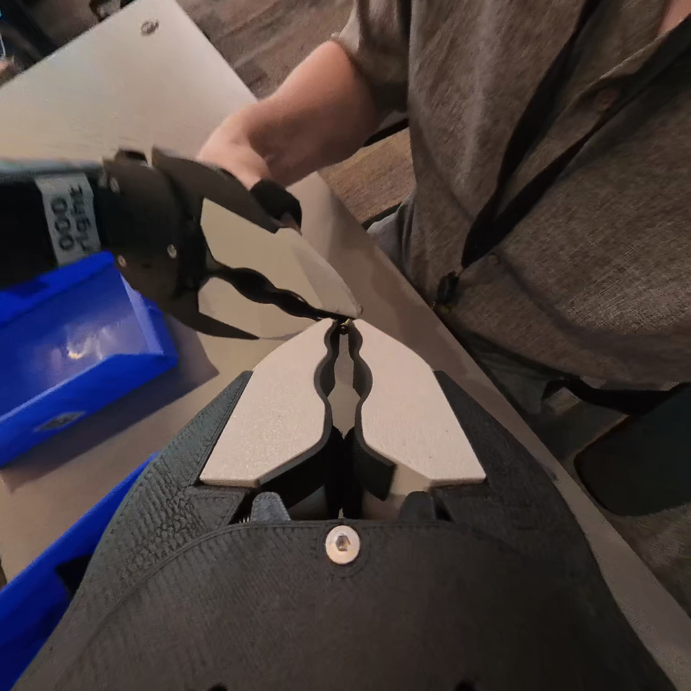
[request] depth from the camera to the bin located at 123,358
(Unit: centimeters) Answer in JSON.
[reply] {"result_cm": 27.9}
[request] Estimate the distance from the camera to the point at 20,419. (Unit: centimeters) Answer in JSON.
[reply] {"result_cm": 27.8}
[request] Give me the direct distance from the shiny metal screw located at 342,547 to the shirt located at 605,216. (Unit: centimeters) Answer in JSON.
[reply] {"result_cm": 23.5}
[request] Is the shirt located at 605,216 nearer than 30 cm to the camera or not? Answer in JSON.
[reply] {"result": true}
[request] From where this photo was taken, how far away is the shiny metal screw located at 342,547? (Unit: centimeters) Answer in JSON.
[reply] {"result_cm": 5.2}
